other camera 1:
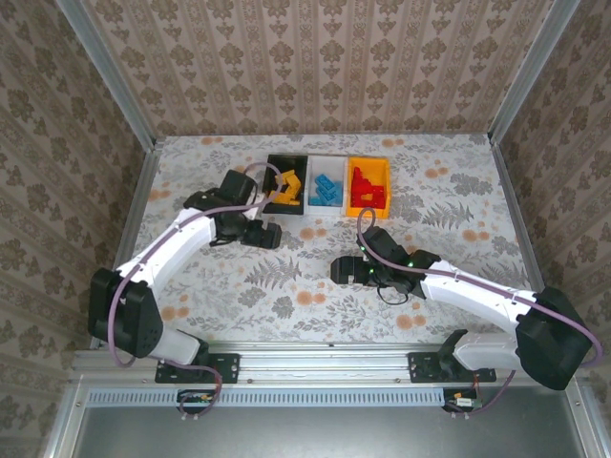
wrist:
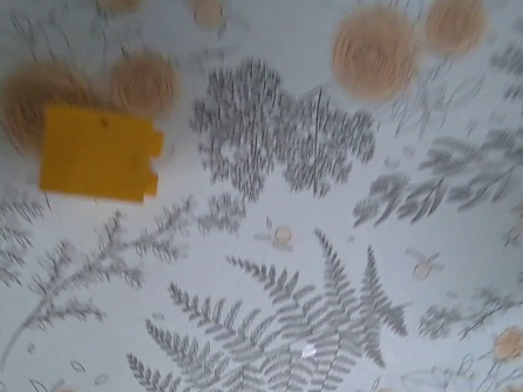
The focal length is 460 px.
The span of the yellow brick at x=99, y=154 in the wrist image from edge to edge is 3.9 cm.
